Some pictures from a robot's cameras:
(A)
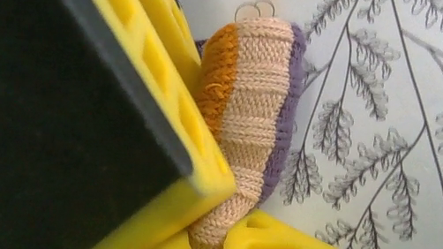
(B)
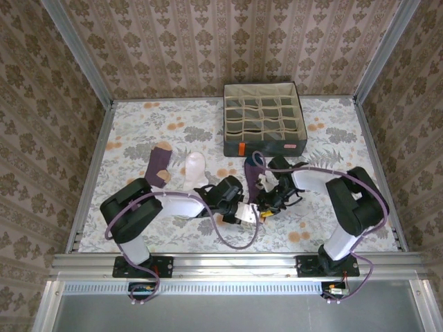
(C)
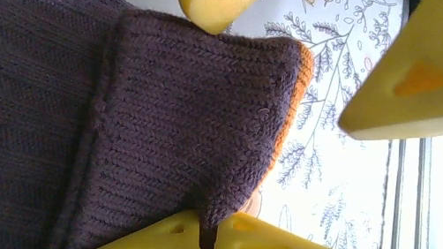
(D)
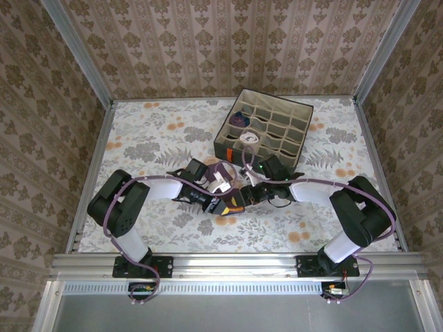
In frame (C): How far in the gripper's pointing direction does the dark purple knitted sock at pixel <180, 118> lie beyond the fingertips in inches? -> 0.3
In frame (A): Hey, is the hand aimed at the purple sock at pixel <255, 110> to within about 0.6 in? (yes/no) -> no
